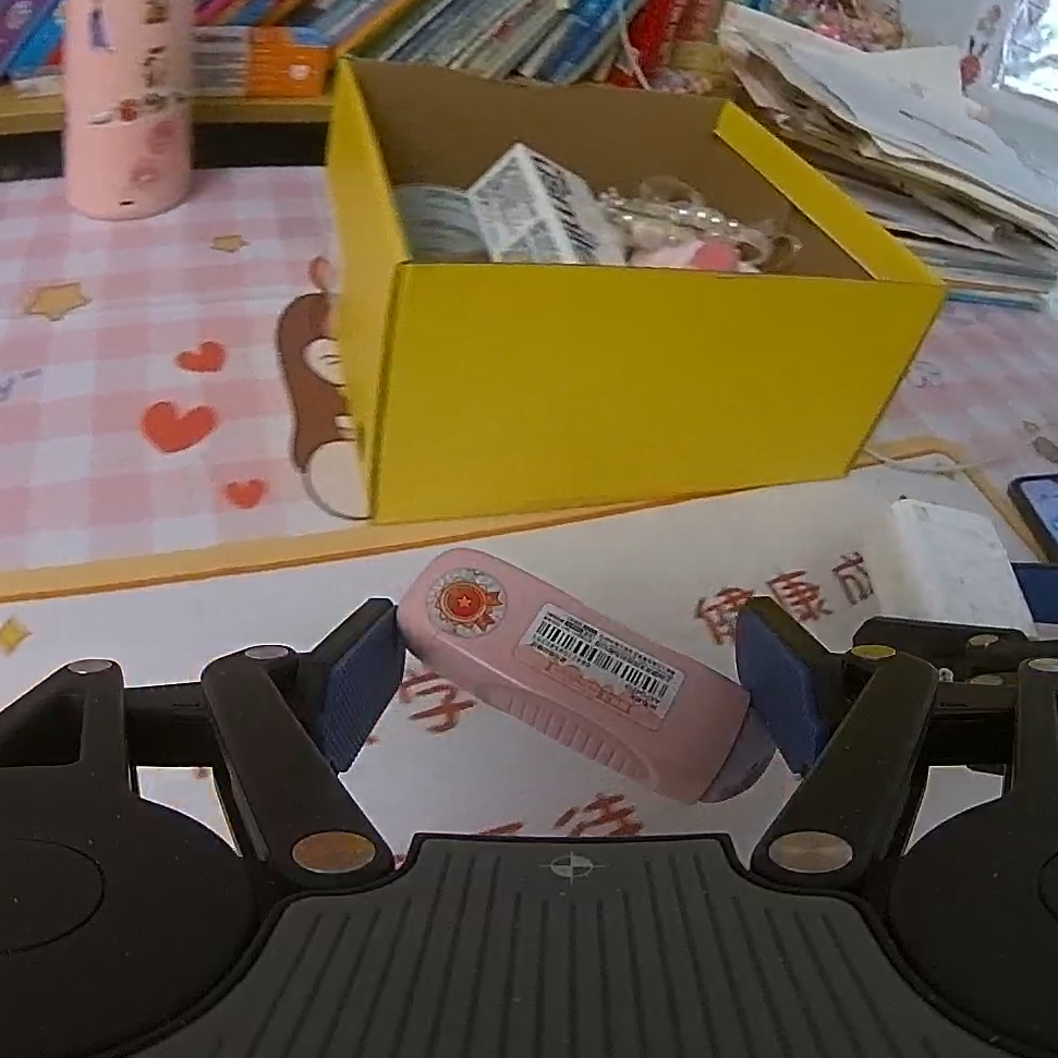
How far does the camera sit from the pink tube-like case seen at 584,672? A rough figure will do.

~13 centimeters

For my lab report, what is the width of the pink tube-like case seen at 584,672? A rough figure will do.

~2 centimeters

